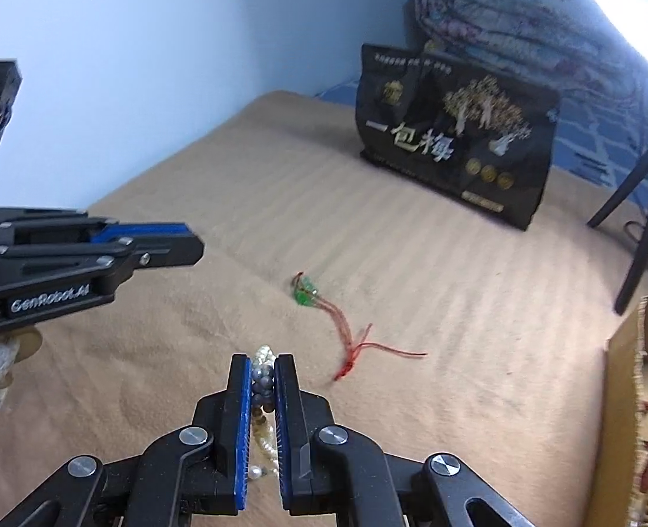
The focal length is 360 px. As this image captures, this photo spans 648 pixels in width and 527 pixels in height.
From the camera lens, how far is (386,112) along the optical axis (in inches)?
15.56

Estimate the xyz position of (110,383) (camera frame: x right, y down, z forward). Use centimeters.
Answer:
(-16.1, 9.4, 23.2)

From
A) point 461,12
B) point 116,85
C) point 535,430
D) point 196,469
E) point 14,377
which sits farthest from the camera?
point 461,12

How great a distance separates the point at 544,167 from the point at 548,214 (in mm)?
90

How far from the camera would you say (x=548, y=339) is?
24.8 centimetres

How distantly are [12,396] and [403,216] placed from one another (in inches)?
16.43

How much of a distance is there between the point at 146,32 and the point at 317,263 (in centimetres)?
39.7

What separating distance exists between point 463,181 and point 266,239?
0.722ft

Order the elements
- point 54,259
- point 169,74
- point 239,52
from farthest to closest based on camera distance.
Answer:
1. point 239,52
2. point 169,74
3. point 54,259

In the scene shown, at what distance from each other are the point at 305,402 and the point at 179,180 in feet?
1.369

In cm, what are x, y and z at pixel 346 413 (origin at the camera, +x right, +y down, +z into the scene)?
(1.7, 9.5, 21.9)

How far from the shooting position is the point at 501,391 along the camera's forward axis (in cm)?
22.2

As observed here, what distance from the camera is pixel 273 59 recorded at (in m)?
0.590

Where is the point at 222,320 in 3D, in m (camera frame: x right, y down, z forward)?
(-0.080, 0.045, 0.276)

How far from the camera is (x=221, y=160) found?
0.469 m

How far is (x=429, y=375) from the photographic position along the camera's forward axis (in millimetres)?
235

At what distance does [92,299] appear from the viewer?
0.125 m

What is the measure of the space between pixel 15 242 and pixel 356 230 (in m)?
0.285

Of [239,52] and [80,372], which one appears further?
[239,52]

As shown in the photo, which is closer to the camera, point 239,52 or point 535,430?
point 535,430

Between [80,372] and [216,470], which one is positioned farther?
[80,372]

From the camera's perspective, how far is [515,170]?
1.046ft

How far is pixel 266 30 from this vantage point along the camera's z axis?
0.547 m
